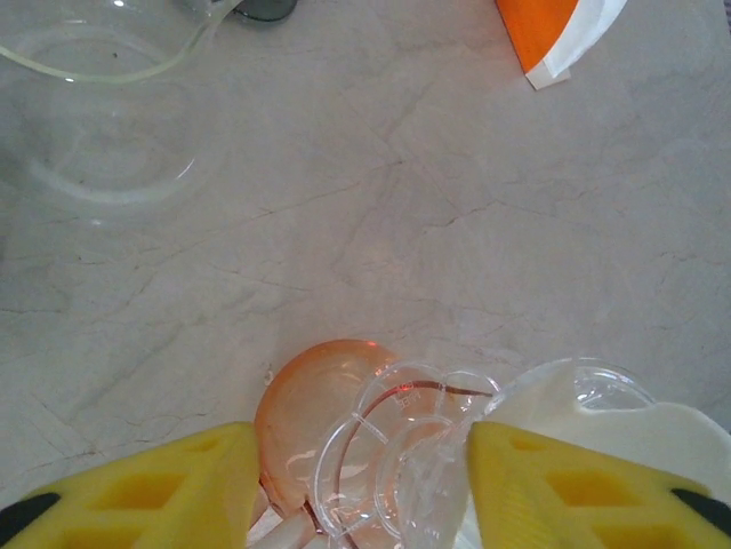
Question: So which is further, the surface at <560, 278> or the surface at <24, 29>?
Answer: The surface at <560, 278>

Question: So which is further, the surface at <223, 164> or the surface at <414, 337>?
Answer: The surface at <414, 337>

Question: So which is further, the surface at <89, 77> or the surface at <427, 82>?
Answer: The surface at <427, 82>

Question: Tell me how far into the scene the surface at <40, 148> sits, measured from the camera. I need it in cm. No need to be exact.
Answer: 21 centimeters

